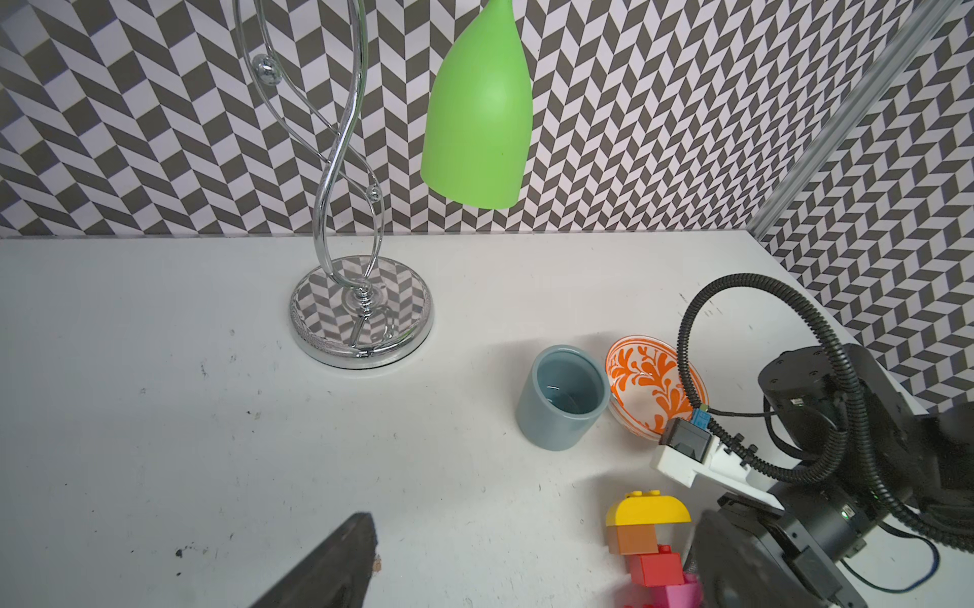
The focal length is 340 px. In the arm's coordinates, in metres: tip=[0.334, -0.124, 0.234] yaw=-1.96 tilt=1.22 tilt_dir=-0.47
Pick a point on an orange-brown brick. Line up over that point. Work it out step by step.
Orange-brown brick: at (631, 539)
Going straight down, the gripper lands at: (453, 607)
Gap right in the picture ≈ 0.139 m
Gap up in the picture ≈ 0.043 m
Picture right, in the arm's axes = (cos(yaw), sin(yaw)) = (cos(-1.96), sin(-1.96)) = (-0.379, -0.925)
Picture up, in the arm's axes = (-sin(yaw), cos(yaw)) = (0.925, -0.379)
Move = gap right × picture right + gap up × picture up = 0.139 × (-0.379, -0.925) + 0.043 × (0.925, -0.379) = (-0.013, -0.145) m
Goal = tip + move = (0.334, -0.124) + (-0.013, -0.145) = (0.321, -0.269) m
Length of the move = √((-0.013)² + (-0.145)²) = 0.146 m
Lined up to begin with (within 0.02 m)? 0.146 ≥ 0.02, so no
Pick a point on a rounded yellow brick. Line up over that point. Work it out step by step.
Rounded yellow brick: at (647, 510)
Going straight down, the gripper lands at: (453, 607)
Gap right in the picture ≈ 0.156 m
Gap up in the picture ≈ 0.063 m
Picture right, in the arm's axes = (cos(yaw), sin(yaw)) = (cos(-1.96), sin(-1.96)) = (-0.379, -0.925)
Picture up, in the arm's axes = (-sin(yaw), cos(yaw)) = (0.925, -0.379)
Move = gap right × picture right + gap up × picture up = 0.156 × (-0.379, -0.925) + 0.063 × (0.925, -0.379) = (-0.001, -0.168) m
Goal = tip + move = (0.334, -0.124) + (-0.001, -0.168) = (0.333, -0.292) m
Length of the move = √((-0.001)² + (-0.168)²) = 0.168 m
Lined up to begin with (within 0.02 m)? 0.168 ≥ 0.02, so no
